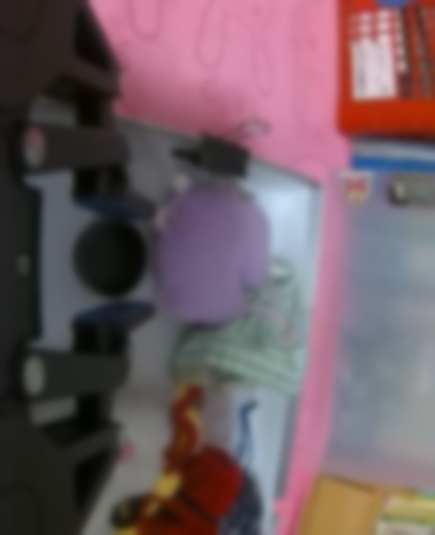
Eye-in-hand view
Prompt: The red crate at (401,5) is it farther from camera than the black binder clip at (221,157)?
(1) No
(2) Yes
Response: 2

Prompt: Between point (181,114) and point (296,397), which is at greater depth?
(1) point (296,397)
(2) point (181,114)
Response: 1

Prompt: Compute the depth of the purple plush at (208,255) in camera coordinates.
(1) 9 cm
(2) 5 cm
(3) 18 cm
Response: 3

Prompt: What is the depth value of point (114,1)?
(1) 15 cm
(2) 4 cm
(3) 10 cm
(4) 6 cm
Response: 1

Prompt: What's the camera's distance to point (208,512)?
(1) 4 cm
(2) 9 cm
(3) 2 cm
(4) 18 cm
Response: 4

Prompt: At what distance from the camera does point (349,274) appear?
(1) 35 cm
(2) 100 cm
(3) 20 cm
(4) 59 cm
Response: 1

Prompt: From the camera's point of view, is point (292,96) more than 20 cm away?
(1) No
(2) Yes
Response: 2

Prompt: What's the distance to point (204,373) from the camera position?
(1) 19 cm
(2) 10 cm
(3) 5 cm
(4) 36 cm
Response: 1

